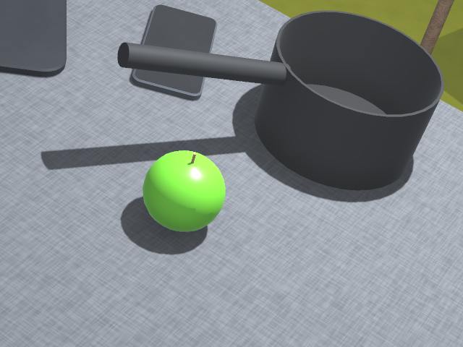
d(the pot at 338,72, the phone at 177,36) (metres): 0.18
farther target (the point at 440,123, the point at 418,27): point at 418,27
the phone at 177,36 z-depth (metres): 1.25
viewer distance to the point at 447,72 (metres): 2.82
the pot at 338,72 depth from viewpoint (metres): 1.25
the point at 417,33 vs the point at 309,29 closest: point at 309,29
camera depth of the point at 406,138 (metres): 1.12
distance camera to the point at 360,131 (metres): 1.09
